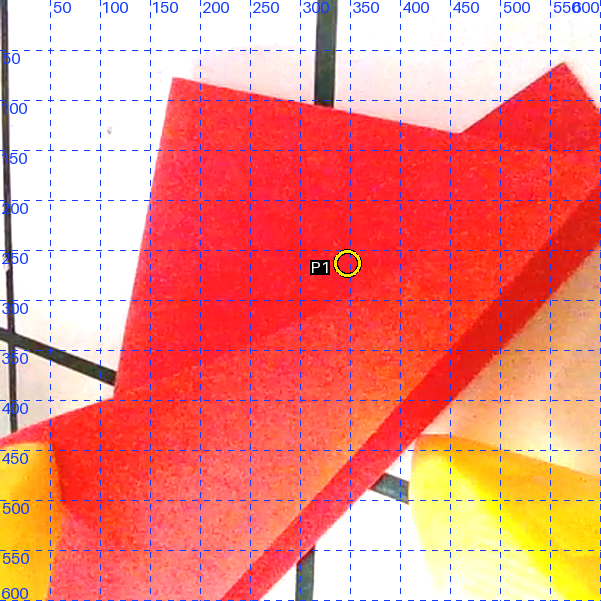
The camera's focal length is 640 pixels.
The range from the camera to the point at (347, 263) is 9.7 cm.
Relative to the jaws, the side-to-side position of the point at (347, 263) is 1.8 cm to the right.
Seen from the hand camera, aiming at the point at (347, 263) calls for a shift up.
